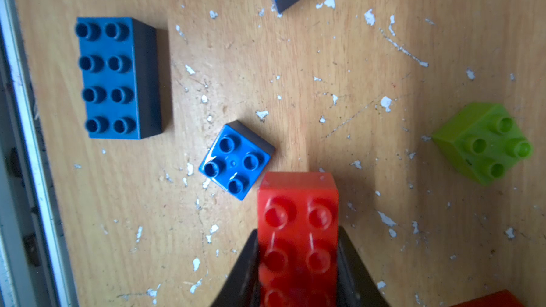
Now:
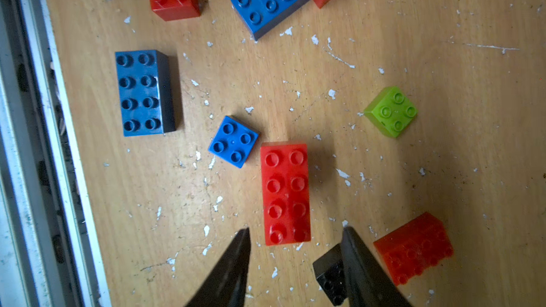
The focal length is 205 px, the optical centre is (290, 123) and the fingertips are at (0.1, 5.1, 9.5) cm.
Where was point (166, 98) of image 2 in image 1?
[148, 89]
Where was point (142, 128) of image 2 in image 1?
[111, 130]
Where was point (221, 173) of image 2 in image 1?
[219, 196]
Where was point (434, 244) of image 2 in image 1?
out of view
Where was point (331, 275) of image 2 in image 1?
out of view
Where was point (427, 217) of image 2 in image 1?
[504, 297]
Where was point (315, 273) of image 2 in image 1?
out of view
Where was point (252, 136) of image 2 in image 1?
[261, 159]
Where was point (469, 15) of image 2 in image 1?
out of view
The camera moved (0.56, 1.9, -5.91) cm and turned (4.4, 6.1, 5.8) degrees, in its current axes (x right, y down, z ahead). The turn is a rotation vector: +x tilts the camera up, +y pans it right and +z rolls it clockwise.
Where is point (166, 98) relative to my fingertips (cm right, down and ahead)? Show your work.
Same point in image 1: (148, 89)
Lens distortion: small
With the camera's turn undone = (148, 89) rotated by (-4.4, -6.1, -5.8) degrees = (112, 120)
Disparity in x = 112 - 166 = -54 px
Pixels from centre = 112 - 290 = -178 px
Depth = (focal length * move right - pixels from centre * move ahead) / disparity = (205 * 0.56 - (-178) * (-5.91)) / (-54) = (114.8 - 1051.98) / (-54) = -937.18 / (-54) = 17.4 cm
Right of the camera ~ -10.6 cm
Down from the camera ~ -1.9 cm
Offset = (right, down, depth) - fingertips = (-10.6, -1.9, 17.4) - (0.1, 5.1, 9.5) = (-10.7, -7.0, 7.9) cm
Between the fingers? no
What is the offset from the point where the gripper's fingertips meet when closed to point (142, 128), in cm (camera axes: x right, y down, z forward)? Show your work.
Same point in image 1: (111, 130)
Lens distortion: small
With the camera's turn undone = (111, 130) rotated by (-4.4, -6.1, -5.8) degrees = (69, 169)
Disparity in x = 69 - 142 = -73 px
Pixels from centre = 69 - 290 = -221 px
Depth = (focal length * move right - pixels from centre * move ahead) / disparity = (205 * 0.56 - (-221) * (-5.91)) / (-73) = (114.8 - 1306.11) / (-73) = -1191.31 / (-73) = 16.3 cm
Right of the camera = (x - centre x) * depth / focal length = (142 - 290) * 16.3 / 205 = -11.8 cm
Down from the camera = (y - centre y) * depth / focal length = (128 - 123) * 16.3 / 205 = 0.4 cm
Offset = (right, down, depth) - fingertips = (-11.8, 0.4, 16.3) - (0.1, 5.1, 9.5) = (-11.9, -4.7, 6.8) cm
Between the fingers? no
